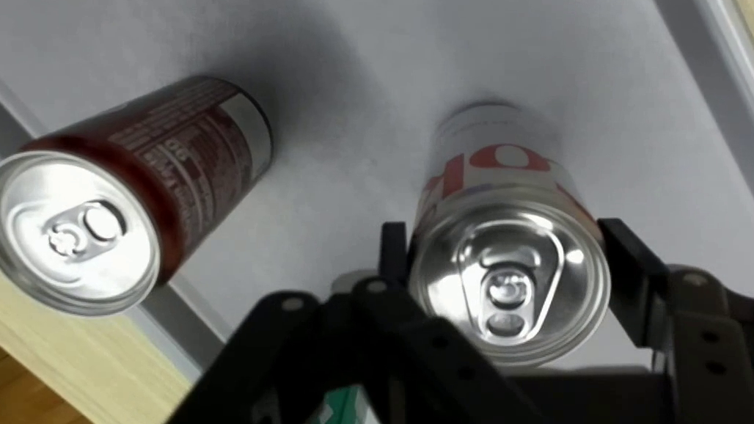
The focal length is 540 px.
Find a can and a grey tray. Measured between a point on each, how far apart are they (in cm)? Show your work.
Can: at (103, 203), depth ≈ 15.1 cm
Grey tray: at (378, 28), depth ≈ 22.4 cm
Gap across the image ≈ 10.3 cm
Depth gap = 22.4 − 15.1 = 7.3 cm
Distance = √(gap across the image² + depth gap²) = √(10.3² + 7.3²) = 12.6 cm
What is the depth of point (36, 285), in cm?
16.4
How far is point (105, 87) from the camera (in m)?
0.247
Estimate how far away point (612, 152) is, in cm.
23.4
